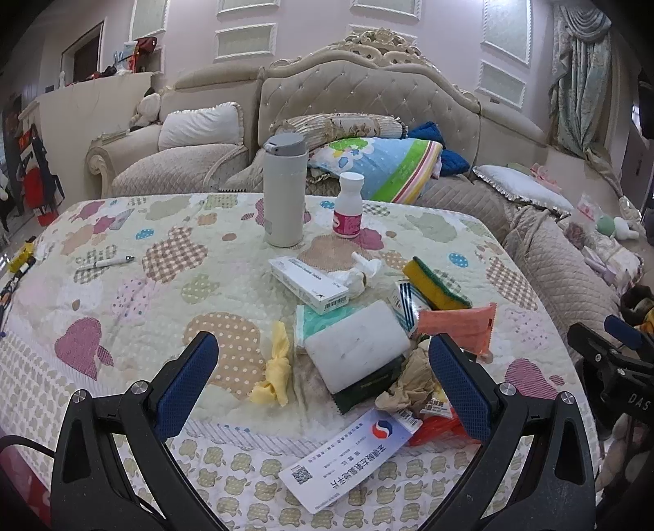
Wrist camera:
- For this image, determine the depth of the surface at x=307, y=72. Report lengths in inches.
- I'd say 47.7 inches.
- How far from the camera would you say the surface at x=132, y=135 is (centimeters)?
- It's about 115.7 centimeters away.
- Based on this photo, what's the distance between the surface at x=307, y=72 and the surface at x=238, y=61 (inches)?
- Straight line: 22.6 inches.
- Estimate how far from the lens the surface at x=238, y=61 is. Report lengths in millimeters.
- Its depth is about 1272 millimeters.
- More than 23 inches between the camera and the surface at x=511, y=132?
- yes
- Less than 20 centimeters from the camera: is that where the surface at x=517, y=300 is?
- no
